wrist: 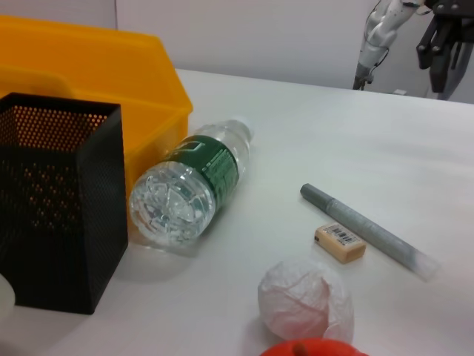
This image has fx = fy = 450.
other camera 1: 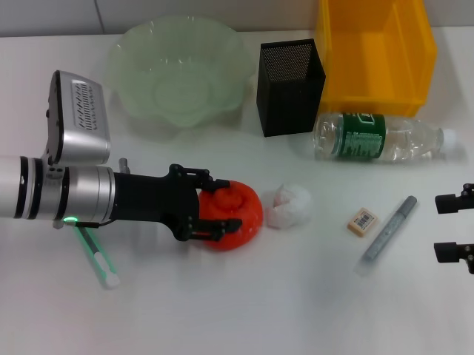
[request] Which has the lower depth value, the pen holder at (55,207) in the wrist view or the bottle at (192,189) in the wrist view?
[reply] From the camera's viewpoint, the closer of the pen holder at (55,207) in the wrist view and the bottle at (192,189) in the wrist view is the pen holder.
